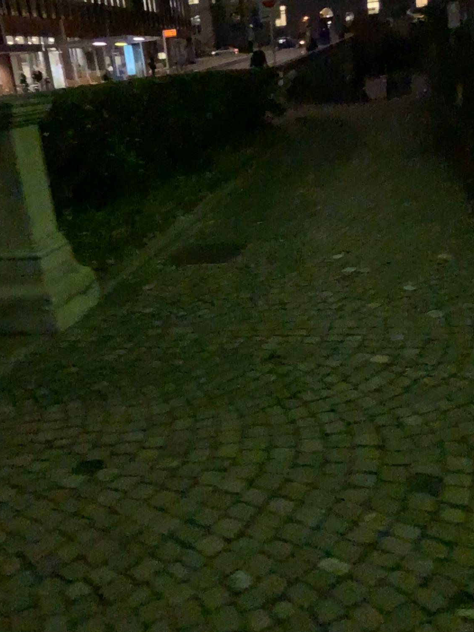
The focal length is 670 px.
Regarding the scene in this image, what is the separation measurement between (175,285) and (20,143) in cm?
147

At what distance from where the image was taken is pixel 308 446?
2.66m

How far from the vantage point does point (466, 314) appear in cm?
377

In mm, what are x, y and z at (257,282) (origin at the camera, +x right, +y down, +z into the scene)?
(148, -237, 4728)

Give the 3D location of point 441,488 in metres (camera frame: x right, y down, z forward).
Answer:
(0.71, 0.60, 2.32)

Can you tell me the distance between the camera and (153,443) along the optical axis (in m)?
2.85

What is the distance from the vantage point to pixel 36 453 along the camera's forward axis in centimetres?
290

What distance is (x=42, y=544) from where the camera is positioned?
2287 millimetres

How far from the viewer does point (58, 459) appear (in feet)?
9.29

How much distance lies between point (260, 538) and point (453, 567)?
0.60 meters

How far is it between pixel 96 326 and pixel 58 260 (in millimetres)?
544

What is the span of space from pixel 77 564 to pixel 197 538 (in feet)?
1.29

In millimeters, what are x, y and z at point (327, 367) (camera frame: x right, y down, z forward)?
(447, 257, 3310)

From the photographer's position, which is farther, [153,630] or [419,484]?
[419,484]

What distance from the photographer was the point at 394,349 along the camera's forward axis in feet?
11.3

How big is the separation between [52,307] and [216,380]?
1.55 metres

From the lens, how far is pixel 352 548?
2075mm

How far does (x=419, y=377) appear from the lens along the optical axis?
311 cm

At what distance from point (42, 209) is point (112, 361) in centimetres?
123
